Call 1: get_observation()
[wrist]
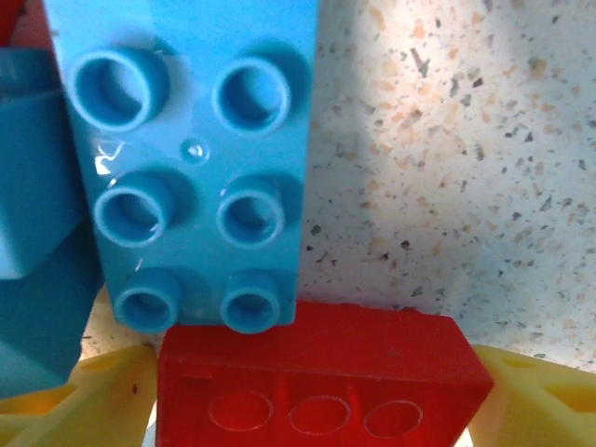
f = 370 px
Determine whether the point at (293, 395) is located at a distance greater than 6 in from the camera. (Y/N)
N.

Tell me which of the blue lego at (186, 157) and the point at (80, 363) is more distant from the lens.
Depth comparison of the blue lego at (186, 157) and the point at (80, 363): the farther is the point at (80, 363).

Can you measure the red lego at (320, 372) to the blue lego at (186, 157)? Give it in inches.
From the red lego at (320, 372) to the blue lego at (186, 157) it is 1.7 in.

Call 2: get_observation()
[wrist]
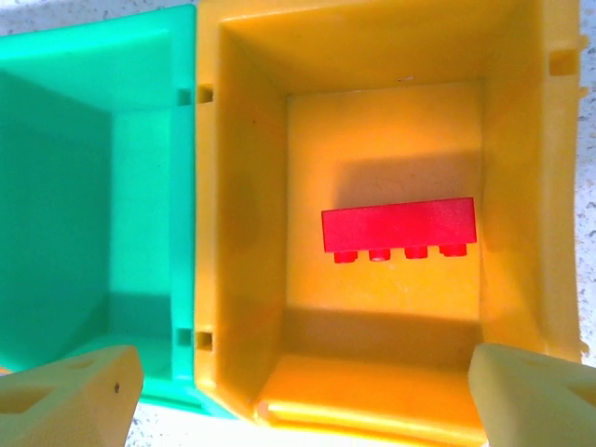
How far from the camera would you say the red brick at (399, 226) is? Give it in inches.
The red brick at (399, 226) has a depth from the camera of 6.2 in.

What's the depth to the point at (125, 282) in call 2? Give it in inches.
The camera depth at the point at (125, 282) in call 2 is 9.2 in.

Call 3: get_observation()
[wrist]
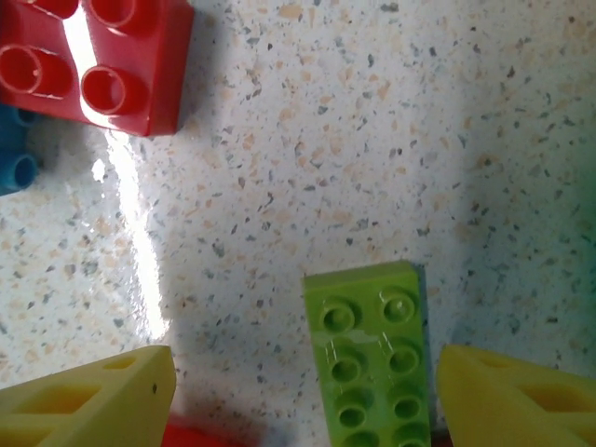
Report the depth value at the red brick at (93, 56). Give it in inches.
The distance from the camera to the red brick at (93, 56) is 2.9 in.

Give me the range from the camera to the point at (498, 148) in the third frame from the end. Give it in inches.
The distance between the lens and the point at (498, 148) in the third frame from the end is 2.9 in.

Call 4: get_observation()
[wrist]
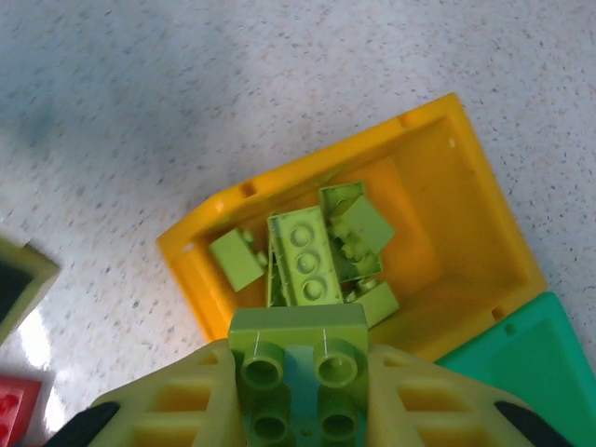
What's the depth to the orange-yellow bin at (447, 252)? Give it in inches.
The depth of the orange-yellow bin at (447, 252) is 9.8 in.

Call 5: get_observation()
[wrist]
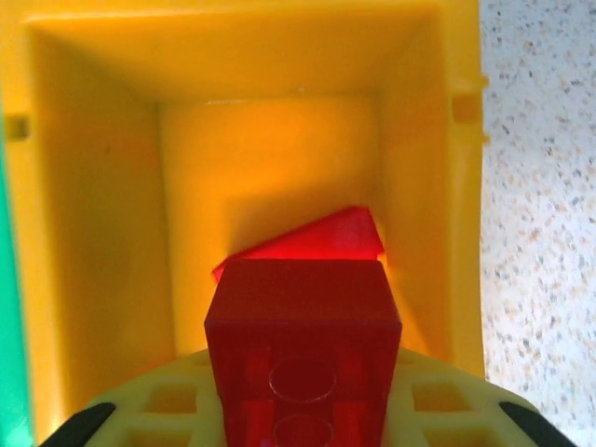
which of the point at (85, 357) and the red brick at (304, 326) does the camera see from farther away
Seen from the camera, of the point at (85, 357) and the red brick at (304, 326) the further one is the point at (85, 357).

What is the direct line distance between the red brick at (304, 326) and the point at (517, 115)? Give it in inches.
Measured point to point, the red brick at (304, 326) and the point at (517, 115) are 6.2 in apart.

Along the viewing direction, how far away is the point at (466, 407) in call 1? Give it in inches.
The depth of the point at (466, 407) in call 1 is 2.9 in.

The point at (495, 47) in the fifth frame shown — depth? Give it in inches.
The point at (495, 47) in the fifth frame shown has a depth from the camera of 6.3 in.

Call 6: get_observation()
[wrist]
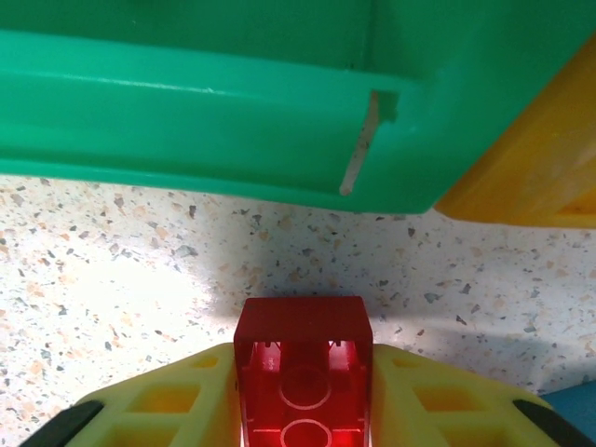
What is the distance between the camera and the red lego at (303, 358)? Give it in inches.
Measured from the camera, the red lego at (303, 358) is 3.4 in away.

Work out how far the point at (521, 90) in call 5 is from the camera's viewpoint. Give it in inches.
The point at (521, 90) in call 5 lies at roughly 6.4 in from the camera.

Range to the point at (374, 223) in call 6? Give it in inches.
The distance between the lens and the point at (374, 223) in call 6 is 3.9 in.

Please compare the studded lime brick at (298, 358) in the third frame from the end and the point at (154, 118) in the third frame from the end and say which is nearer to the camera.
Comparing how far the studded lime brick at (298, 358) in the third frame from the end and the point at (154, 118) in the third frame from the end are from the camera, the nearer is the studded lime brick at (298, 358) in the third frame from the end.

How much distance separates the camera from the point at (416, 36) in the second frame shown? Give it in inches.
The camera depth at the point at (416, 36) in the second frame shown is 5.5 in.

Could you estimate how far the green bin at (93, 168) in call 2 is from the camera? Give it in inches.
The camera sees the green bin at (93, 168) in call 2 at a depth of 8.7 in.

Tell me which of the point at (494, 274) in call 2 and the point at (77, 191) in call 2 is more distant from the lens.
Given the point at (494, 274) in call 2 and the point at (77, 191) in call 2, the farther one from the lens is the point at (77, 191) in call 2.

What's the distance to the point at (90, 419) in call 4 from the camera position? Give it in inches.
The estimated depth of the point at (90, 419) in call 4 from the camera is 2.3 in.

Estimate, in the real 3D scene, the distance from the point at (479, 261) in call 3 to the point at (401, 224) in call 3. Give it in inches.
The straight-line distance between the point at (479, 261) in call 3 and the point at (401, 224) in call 3 is 1.0 in.

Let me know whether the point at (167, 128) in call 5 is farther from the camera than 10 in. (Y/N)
N.

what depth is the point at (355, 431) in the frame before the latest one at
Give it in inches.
The camera depth at the point at (355, 431) in the frame before the latest one is 2.5 in.

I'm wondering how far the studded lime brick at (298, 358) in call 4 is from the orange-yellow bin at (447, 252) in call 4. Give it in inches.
The real-world distance between the orange-yellow bin at (447, 252) in call 4 and the studded lime brick at (298, 358) in call 4 is approximately 7.7 in.

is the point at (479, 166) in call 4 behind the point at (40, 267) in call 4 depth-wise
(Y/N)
Y.

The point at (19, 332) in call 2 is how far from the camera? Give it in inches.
Relative to the camera, the point at (19, 332) in call 2 sits at a depth of 7.1 in.

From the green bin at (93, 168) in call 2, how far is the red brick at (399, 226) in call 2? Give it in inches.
The red brick at (399, 226) in call 2 lies at a distance from the green bin at (93, 168) in call 2 of about 7.2 in.

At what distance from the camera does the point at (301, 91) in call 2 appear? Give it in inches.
Along the camera's viewing axis, the point at (301, 91) in call 2 is 7.7 in out.

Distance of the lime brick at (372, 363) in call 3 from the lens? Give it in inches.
Looking through the camera, the lime brick at (372, 363) in call 3 is about 4.1 in away.

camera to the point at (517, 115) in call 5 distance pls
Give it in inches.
In camera coordinates, the point at (517, 115) in call 5 has a depth of 6.4 in.

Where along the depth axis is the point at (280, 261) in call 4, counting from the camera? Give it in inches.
Along the camera's viewing axis, the point at (280, 261) in call 4 is 8.3 in out.

